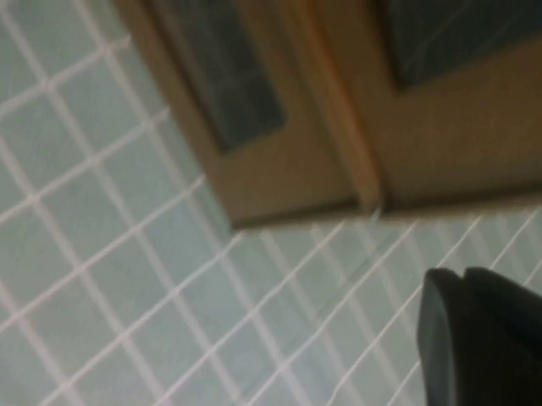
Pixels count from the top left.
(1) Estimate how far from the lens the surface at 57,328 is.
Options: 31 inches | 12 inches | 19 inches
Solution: 12 inches
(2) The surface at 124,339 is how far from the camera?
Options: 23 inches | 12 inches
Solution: 12 inches
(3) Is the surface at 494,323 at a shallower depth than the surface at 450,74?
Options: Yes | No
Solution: Yes
